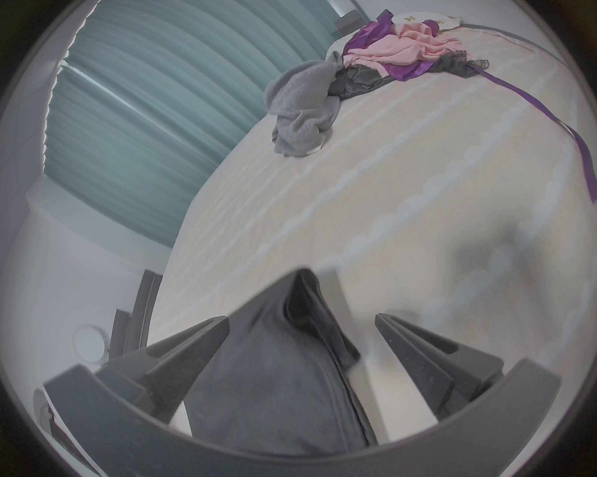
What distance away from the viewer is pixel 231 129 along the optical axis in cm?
118.5

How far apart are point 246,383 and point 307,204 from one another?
0.206 m

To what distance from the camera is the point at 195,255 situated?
429 mm

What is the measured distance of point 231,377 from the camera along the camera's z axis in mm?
131

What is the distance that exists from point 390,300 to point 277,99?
1.152 ft

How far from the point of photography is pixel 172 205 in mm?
1630

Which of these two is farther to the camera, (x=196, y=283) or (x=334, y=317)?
(x=196, y=283)

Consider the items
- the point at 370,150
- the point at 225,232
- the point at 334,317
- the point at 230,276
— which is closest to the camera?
the point at 334,317

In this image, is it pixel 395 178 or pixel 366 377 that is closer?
pixel 366 377

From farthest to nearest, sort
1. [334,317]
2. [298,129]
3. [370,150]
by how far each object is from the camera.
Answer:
[298,129]
[370,150]
[334,317]

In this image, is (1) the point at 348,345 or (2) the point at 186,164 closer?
(1) the point at 348,345

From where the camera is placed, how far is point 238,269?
0.236 meters

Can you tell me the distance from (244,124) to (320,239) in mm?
1506

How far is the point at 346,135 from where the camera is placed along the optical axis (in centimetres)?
20.9

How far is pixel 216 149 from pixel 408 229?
5.483 ft

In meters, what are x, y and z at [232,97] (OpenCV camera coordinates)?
(-0.533, -1.136, 0.982)

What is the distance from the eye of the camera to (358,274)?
121 mm

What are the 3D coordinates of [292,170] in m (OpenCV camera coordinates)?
(-0.010, -0.115, 0.261)

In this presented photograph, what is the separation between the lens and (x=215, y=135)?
119.0cm

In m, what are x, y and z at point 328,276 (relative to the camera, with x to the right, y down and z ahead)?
(0.026, 0.032, 0.137)

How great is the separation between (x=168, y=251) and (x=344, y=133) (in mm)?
2791

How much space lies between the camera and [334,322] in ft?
0.372

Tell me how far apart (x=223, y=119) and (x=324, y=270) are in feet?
5.127
